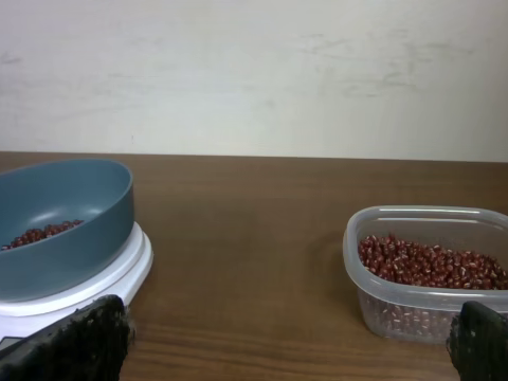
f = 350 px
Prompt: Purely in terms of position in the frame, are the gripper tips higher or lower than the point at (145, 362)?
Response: higher

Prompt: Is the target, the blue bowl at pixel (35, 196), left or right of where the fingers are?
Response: left

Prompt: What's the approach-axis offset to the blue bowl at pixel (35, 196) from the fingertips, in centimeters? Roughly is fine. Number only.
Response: 25

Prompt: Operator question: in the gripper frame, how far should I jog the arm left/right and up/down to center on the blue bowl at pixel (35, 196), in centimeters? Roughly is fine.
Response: left by 28 and down by 9

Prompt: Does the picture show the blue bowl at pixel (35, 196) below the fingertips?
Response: no

